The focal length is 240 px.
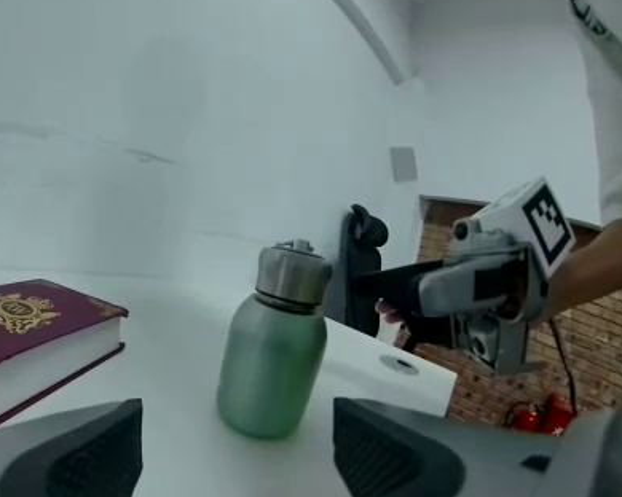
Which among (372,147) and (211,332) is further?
(372,147)

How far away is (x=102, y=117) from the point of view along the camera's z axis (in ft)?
1.184

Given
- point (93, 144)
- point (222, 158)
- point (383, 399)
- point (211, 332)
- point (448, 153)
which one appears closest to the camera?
point (383, 399)

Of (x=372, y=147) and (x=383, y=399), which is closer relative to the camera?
(x=383, y=399)

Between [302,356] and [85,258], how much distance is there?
0.510 meters

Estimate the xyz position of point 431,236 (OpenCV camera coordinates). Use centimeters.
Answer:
(82.0, -9.3, 165.5)

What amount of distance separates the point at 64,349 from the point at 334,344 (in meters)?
0.377

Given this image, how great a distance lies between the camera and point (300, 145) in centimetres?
85.4

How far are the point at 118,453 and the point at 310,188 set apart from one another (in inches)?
36.64

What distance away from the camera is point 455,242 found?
0.783 ft

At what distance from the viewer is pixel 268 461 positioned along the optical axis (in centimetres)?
12.4

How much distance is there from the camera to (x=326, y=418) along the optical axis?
19.4 cm

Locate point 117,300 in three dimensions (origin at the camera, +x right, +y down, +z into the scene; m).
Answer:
(-0.311, 0.078, 0.302)

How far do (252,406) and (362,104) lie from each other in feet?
4.489

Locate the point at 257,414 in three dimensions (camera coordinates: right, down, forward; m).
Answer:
(-0.031, 0.114, 0.138)

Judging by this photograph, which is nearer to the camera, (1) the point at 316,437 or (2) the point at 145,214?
(1) the point at 316,437

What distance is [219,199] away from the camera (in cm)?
62.2

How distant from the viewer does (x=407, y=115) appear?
62.21 inches

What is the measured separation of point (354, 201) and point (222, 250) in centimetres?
76.2

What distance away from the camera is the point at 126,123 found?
405mm

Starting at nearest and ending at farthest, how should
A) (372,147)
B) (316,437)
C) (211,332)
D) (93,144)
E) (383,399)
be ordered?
1. (316,437)
2. (383,399)
3. (211,332)
4. (93,144)
5. (372,147)

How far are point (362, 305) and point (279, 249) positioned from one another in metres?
1.001

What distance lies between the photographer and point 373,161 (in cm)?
133.0
